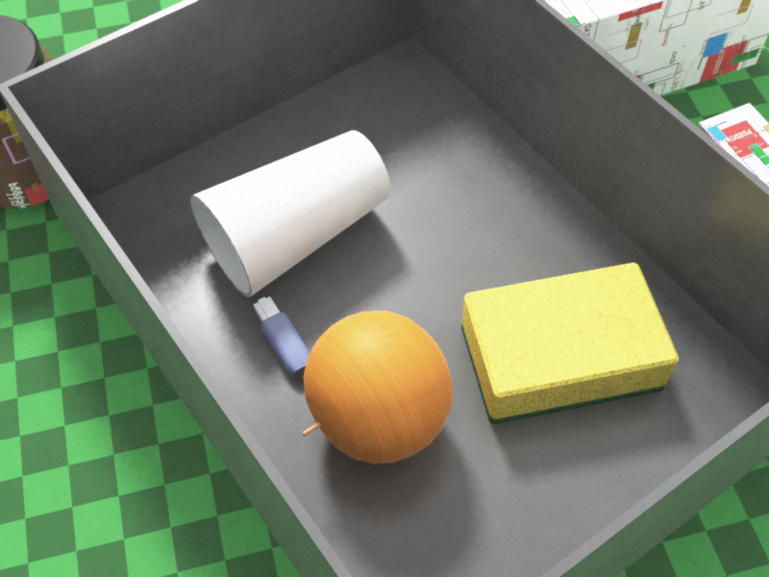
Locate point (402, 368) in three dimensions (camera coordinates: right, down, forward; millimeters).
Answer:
(9, 41, 500)

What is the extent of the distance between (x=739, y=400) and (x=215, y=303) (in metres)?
0.32

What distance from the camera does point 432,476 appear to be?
553mm

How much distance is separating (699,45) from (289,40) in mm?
286

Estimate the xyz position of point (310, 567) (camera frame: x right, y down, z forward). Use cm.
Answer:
(-3.5, 13.3, 46.7)

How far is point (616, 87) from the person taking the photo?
574 mm

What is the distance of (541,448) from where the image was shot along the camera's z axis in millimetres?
562

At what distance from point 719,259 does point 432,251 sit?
0.18 meters

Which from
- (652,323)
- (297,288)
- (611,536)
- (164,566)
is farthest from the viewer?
(297,288)

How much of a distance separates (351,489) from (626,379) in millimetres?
167

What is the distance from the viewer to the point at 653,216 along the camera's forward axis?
23.97 inches

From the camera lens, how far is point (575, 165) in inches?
25.71

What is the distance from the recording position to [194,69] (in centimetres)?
63.8

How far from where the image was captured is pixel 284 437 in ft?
1.86

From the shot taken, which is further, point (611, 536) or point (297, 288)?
point (297, 288)

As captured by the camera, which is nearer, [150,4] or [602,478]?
[602,478]

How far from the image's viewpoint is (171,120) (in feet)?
2.16
